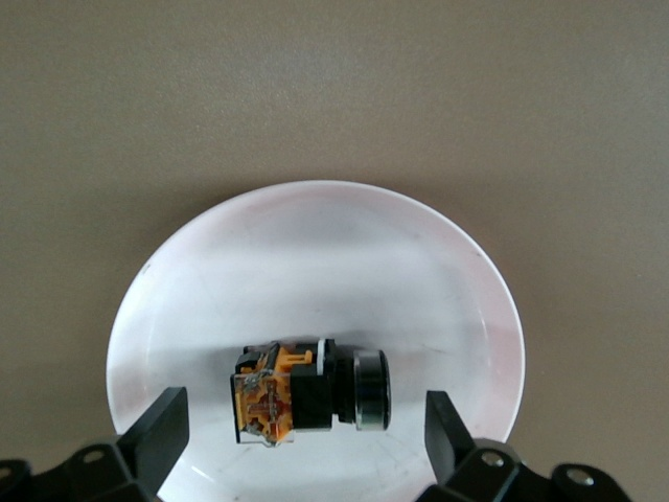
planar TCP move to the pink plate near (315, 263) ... 0.1cm right, 5.3cm up
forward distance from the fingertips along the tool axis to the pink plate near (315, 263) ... 2.5cm
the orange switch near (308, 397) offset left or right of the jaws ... 0.1cm left
